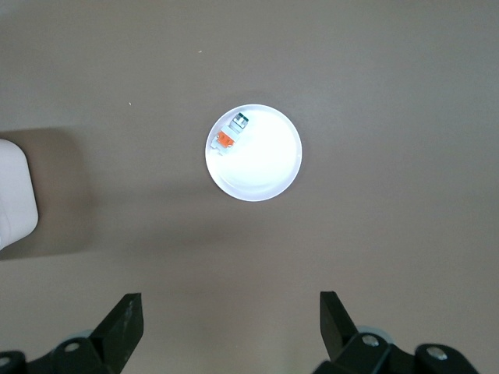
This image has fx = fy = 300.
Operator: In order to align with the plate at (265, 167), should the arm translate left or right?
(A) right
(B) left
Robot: A
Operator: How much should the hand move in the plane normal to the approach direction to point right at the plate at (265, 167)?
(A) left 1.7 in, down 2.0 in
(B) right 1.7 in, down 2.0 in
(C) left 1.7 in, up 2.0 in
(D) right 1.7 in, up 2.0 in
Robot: D
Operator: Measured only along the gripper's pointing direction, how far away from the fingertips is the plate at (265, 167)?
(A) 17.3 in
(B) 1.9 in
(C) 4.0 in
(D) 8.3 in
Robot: A
